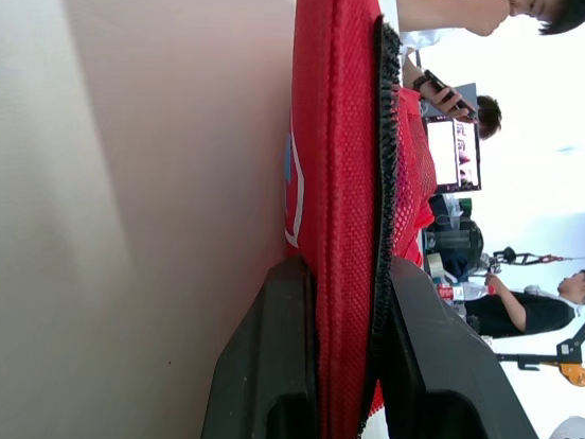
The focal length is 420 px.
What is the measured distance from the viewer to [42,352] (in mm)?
67

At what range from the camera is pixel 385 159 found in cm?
6.5

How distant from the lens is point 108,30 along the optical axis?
0.086 metres

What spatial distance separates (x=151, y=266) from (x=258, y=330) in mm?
32

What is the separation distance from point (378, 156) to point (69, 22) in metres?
0.063

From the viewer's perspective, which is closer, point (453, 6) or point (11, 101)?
point (11, 101)

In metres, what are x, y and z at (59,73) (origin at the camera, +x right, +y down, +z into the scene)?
(-0.042, -0.026, 0.075)

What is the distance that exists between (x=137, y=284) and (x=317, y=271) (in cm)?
3.6

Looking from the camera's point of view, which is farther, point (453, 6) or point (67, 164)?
point (453, 6)

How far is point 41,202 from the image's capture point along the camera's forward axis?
0.229ft

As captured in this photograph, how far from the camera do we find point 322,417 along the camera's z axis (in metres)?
0.065

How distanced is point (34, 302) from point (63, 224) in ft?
0.045

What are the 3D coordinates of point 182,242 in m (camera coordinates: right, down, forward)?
(-0.024, 0.005, 0.092)

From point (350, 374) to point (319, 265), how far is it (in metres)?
0.018

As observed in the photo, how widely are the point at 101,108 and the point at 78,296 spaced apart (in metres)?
0.036

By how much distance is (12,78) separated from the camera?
6.8 centimetres

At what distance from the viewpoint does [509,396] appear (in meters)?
0.056

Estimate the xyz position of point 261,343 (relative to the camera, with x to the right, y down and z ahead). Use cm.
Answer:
(-0.4, 1.8, 6.1)

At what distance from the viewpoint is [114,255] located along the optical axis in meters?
0.079

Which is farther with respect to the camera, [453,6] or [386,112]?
[453,6]

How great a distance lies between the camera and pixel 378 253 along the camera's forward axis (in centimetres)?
6.5
